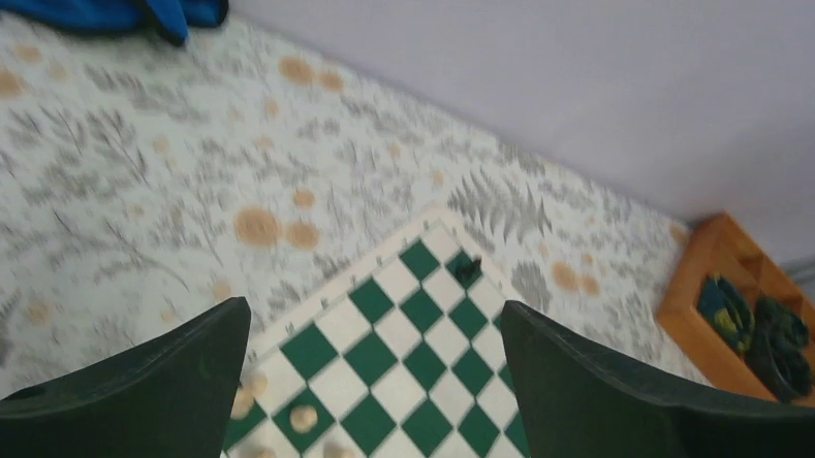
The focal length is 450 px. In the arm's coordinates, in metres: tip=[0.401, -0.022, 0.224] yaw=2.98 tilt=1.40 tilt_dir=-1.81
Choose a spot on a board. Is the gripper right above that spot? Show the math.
Board: at (398, 351)
Where the gripper would land: (252, 409)
Gap right in the image ≈ 0.116 m
Gap up in the image ≈ 0.057 m
Image right, in the arm's axes = (cos(yaw), sin(yaw)) = (cos(2.98), sin(2.98)) = (-0.987, 0.161)
Image up, in the arm's axes = (-sin(yaw), cos(yaw)) = (-0.161, -0.987)
Move = gap right × image right + gap up × image up = 0.116 × (-0.987, 0.161) + 0.057 × (-0.161, -0.987) = (-0.124, -0.038) m
Target = tip + move = (0.401, -0.022) + (-0.124, -0.038) = (0.277, -0.060) m
Distance to move = √((-0.124)² + (-0.038)²) = 0.130 m
Lined up (within 0.02 m)? 0.130 ≥ 0.02, so no
